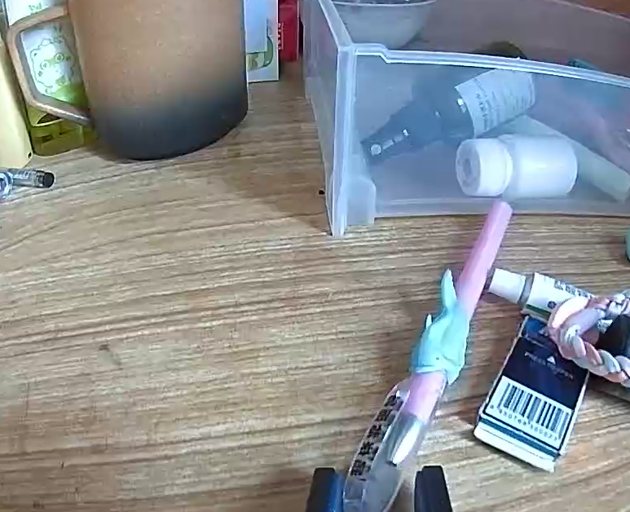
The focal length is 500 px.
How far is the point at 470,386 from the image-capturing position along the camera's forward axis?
0.478 feet

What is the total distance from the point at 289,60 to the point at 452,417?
26.5 centimetres

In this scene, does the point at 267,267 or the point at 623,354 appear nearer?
the point at 623,354

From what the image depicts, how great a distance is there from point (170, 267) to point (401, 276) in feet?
0.29

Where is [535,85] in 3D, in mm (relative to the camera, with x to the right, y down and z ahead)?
(76, -65, 162)

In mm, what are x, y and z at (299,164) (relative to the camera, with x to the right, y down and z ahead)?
(-8, -45, 242)

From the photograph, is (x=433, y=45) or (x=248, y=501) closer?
(x=248, y=501)

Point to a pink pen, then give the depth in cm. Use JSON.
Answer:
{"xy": [450, 337], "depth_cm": 14.2}

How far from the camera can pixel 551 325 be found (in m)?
0.14

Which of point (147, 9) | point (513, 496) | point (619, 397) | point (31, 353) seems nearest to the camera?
point (513, 496)

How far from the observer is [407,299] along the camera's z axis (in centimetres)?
17.4

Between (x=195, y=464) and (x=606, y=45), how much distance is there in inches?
14.30

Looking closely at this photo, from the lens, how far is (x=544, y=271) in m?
0.18

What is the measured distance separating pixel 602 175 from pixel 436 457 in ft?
0.49

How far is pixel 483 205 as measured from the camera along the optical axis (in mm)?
206

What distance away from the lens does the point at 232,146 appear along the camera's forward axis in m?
0.26

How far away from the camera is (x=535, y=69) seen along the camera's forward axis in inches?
6.14

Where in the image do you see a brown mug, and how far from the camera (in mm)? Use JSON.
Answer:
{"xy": [156, 51], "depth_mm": 208}

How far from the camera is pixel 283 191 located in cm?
22.5
